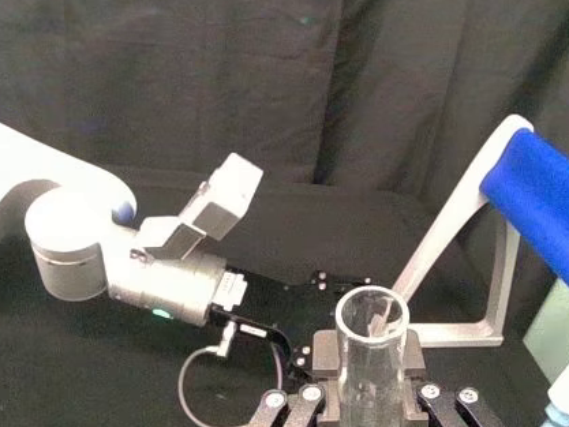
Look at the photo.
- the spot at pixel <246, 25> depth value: 74.4 cm
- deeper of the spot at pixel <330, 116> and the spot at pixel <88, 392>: The spot at pixel <330, 116>
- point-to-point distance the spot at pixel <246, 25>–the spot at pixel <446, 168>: 40.8 cm
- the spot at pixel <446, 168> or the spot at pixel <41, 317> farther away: The spot at pixel <446, 168>
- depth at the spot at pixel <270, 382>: 52.6 cm
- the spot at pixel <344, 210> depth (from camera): 83.6 cm
